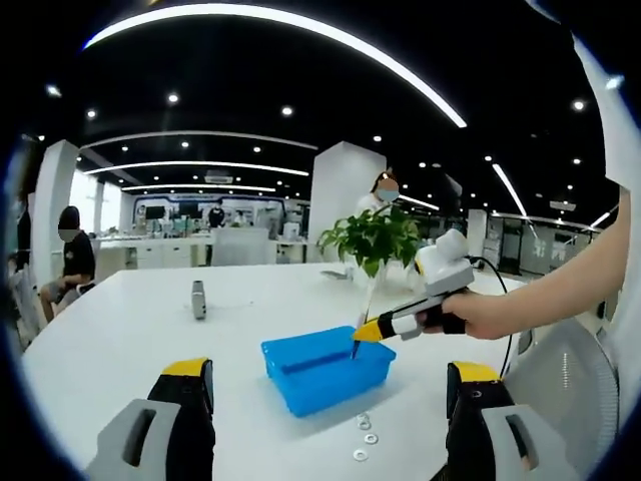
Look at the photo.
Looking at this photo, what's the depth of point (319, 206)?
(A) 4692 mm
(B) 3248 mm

(B)

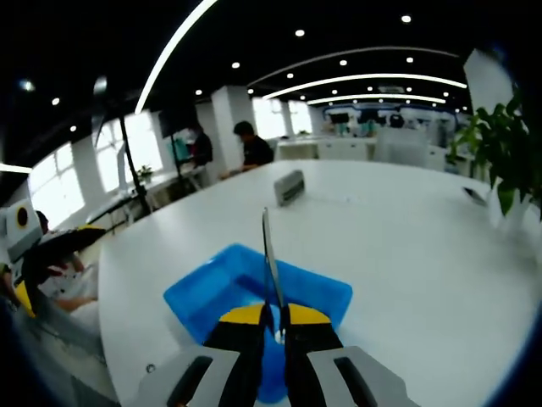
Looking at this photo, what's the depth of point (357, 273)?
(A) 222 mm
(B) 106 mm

(A)

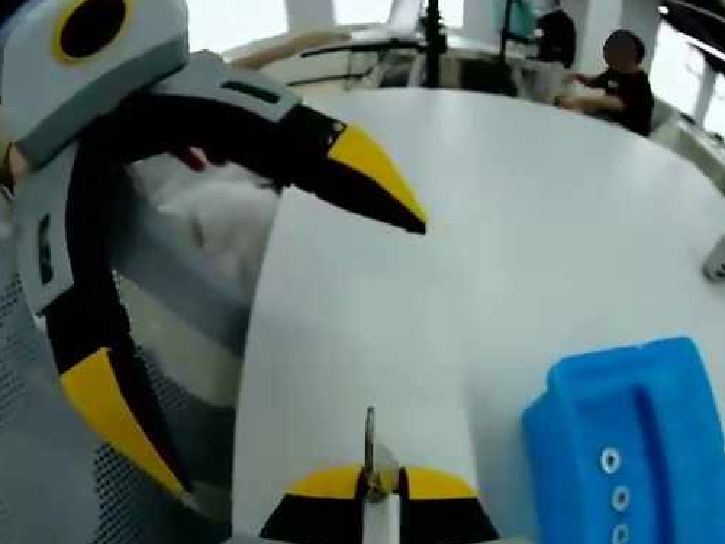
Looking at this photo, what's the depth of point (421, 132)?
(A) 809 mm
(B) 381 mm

(B)

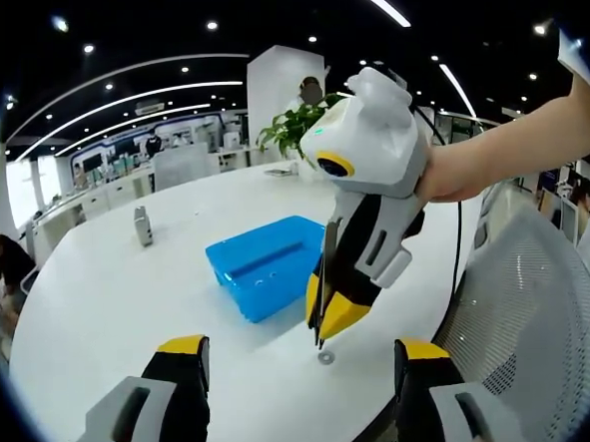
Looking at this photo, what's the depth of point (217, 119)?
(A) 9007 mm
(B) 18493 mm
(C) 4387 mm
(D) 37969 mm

(C)

